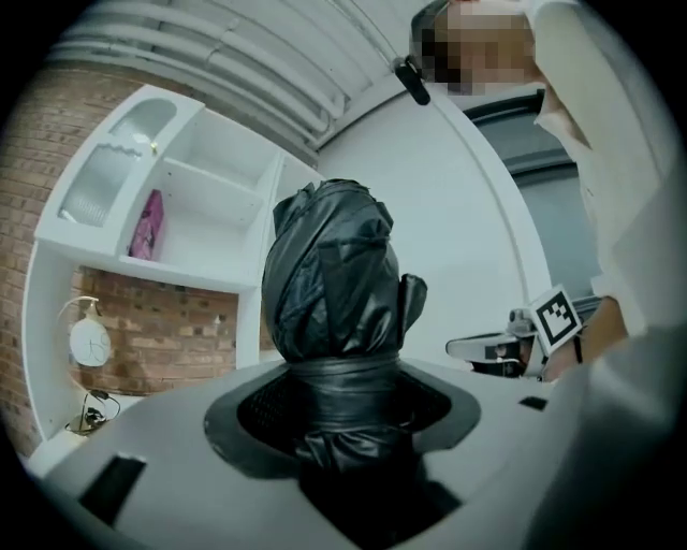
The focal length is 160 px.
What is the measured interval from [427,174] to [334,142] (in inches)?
42.78

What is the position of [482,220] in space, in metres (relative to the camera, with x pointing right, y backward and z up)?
(0.521, -0.479, 0.208)

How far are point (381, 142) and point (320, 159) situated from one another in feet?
2.281

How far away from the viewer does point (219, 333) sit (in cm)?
60.6

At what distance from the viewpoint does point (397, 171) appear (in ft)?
2.512

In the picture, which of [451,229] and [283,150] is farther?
[283,150]

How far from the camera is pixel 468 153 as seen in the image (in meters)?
0.518

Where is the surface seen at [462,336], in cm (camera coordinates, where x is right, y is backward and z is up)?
(41.7, -47.5, -21.3)

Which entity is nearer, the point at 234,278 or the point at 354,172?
the point at 234,278

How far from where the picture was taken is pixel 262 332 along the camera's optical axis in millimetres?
763

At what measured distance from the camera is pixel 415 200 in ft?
2.220

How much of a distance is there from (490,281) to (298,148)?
1.622m

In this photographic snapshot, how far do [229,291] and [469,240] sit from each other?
972 mm

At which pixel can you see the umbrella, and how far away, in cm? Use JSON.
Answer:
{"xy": [336, 280], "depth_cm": 8.2}

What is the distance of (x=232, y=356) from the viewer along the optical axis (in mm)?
626

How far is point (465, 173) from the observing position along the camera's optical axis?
530mm

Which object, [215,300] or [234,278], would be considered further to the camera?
[215,300]

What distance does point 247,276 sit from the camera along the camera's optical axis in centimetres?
52.7
